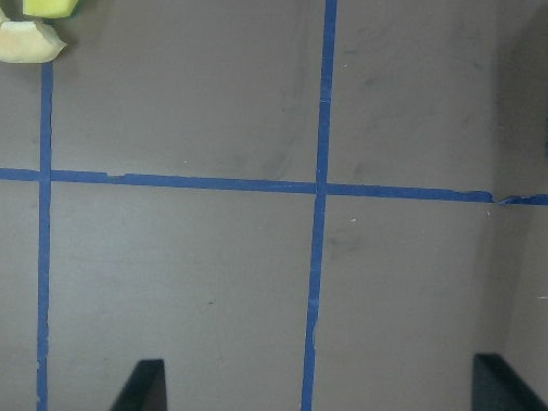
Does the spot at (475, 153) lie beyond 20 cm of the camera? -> yes
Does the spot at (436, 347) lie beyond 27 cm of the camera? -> yes
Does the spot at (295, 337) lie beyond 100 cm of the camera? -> no
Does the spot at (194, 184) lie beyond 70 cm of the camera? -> no
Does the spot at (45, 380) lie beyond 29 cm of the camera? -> yes
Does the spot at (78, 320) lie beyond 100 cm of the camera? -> no
